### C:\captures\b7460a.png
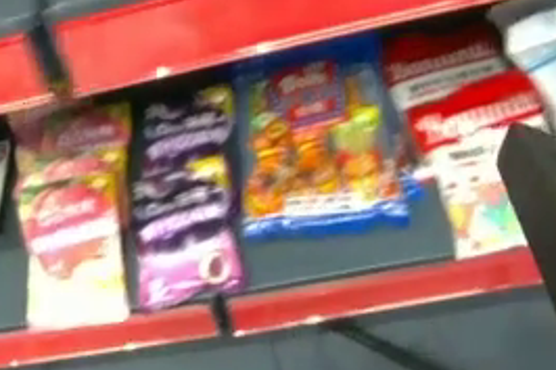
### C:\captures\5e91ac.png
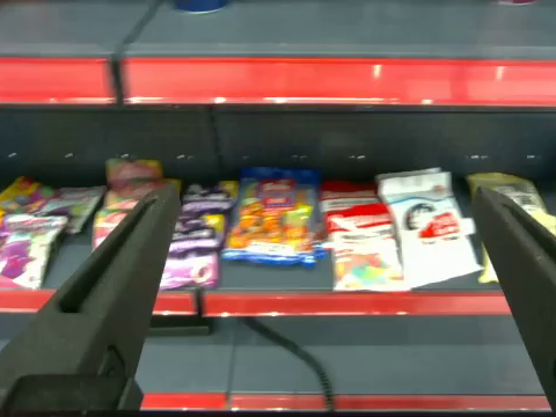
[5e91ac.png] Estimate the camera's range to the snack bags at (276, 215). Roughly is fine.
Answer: 703 millimeters
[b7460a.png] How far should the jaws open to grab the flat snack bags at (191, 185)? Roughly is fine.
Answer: 114 millimeters
